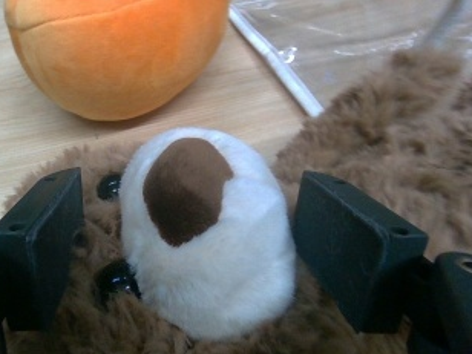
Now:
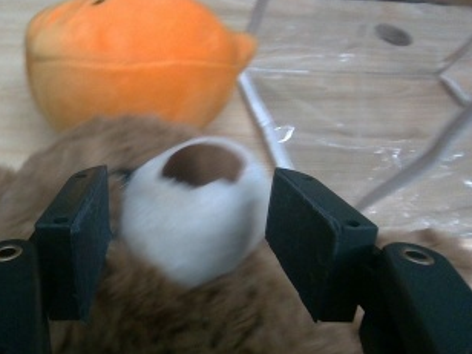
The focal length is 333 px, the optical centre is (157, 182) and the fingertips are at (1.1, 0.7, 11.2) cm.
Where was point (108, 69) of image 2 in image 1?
[94, 19]
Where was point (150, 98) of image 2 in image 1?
[145, 41]
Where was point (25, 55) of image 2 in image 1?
[9, 32]
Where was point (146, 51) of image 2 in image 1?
out of view
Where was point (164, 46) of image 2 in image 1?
out of view
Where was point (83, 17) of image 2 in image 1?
out of view
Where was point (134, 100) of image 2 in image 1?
[129, 47]
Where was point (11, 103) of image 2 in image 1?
[10, 94]
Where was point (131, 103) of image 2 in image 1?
[126, 51]
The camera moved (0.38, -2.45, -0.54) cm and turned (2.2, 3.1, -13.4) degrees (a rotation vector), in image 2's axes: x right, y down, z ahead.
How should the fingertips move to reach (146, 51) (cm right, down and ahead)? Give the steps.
In image 1: out of view, so can't triangulate
Depth by eye ≈ 17.5 cm
Right of the camera = (x − centre x) × depth ÷ focal length = (146 − 157) × 17.5 ÷ 333 = -0.6 cm
Down from the camera = (y − centre y) × depth ÷ focal length = (51 − 182) × 17.5 ÷ 333 = -6.9 cm
Offset = (right, down, depth) − fingertips = (-0.6, -6.9, 17.5) − (1.1, 0.7, 11.2) = (-1.7, -7.6, 6.3) cm
Between the fingers? no
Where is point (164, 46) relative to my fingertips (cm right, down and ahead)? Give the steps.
In image 1: out of view, so can't triangulate
Depth by eye ≈ 17.8 cm
Right of the camera = (x − centre x) × depth ÷ focal length = (164 − 157) × 17.8 ÷ 333 = 0.4 cm
Down from the camera = (y − centre y) × depth ÷ focal length = (46 − 182) × 17.8 ÷ 333 = -7.3 cm
Offset = (right, down, depth) − fingertips = (0.4, -7.3, 17.8) − (1.1, 0.7, 11.2) = (-0.7, -8.0, 6.6) cm
Between the fingers? no
